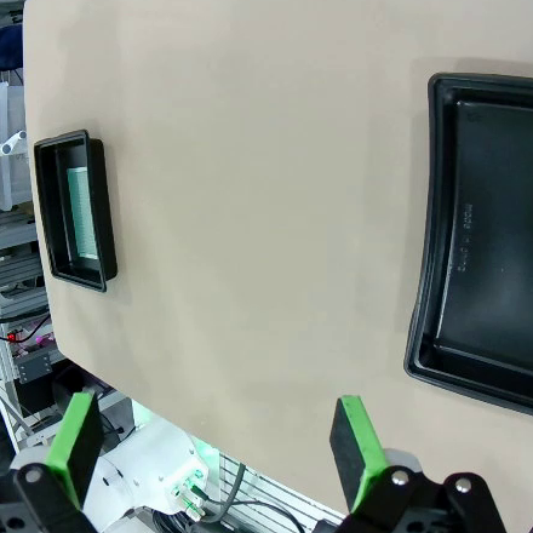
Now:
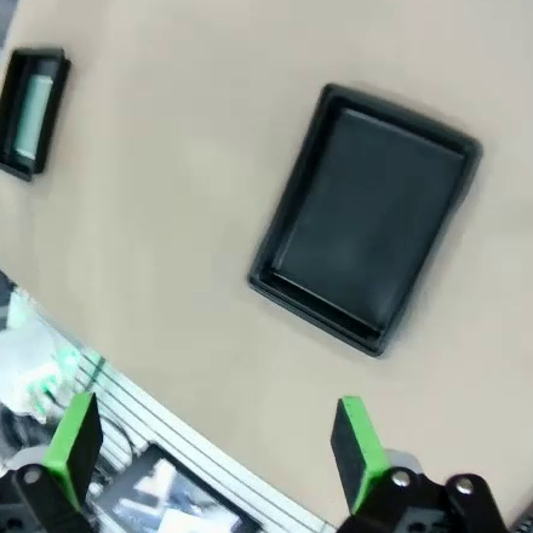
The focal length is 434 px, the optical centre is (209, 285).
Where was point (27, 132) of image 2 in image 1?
[85, 233]
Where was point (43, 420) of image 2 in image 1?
[197, 518]
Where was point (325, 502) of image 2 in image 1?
out of view
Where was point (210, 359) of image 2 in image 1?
hidden
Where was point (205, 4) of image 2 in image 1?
[227, 20]
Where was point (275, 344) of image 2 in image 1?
[451, 425]
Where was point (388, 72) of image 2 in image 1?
[498, 33]
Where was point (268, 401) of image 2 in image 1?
hidden
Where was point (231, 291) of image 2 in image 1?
[383, 374]
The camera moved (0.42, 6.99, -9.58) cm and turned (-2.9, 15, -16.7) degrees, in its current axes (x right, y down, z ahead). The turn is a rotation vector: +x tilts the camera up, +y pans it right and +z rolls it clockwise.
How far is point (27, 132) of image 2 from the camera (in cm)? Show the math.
Match in image 1: (85, 233)
Lens distortion: too large to triangulate
Depth ≈ 58.5 cm
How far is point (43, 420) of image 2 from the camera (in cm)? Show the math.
Match in image 1: (197, 518)
Lens distortion: too large to triangulate
Depth ≈ 80.4 cm
